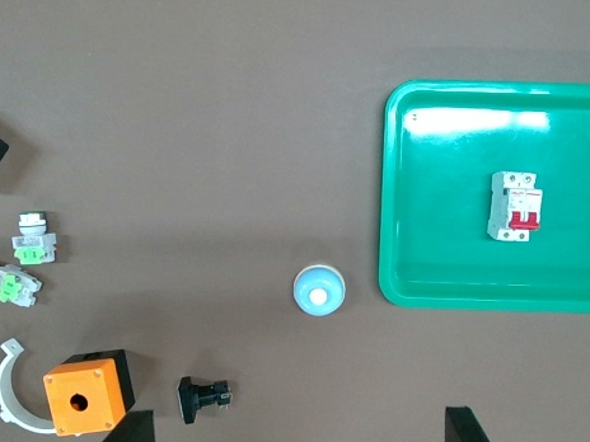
(1) How much distance separates the camera from the point at column 151, row 80?
Solution: 60.1 cm
(2) Measure how far the point at column 555, row 59 and the point at column 151, row 80 are from each other.
Solution: 47.2 cm
(3) how far is the point at column 168, row 122 from the point at column 28, row 358 in real life
Solution: 36.1 cm
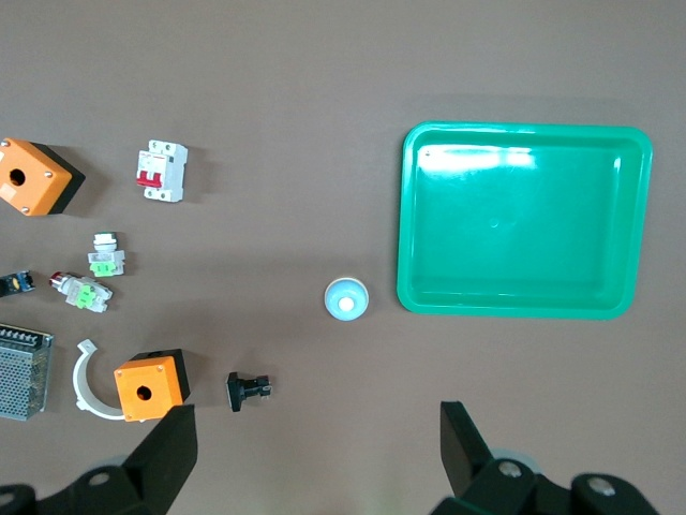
(4) How much distance separates the camera from the point at column 215, row 23?
Solution: 56.1 cm
(5) Measure how far the point at column 160, row 67 and the point at column 92, row 92 are from each other.
Solution: 10.4 cm
(6) how far is the point at column 150, row 148 from the point at column 510, row 496 in real life
Solution: 57.7 cm
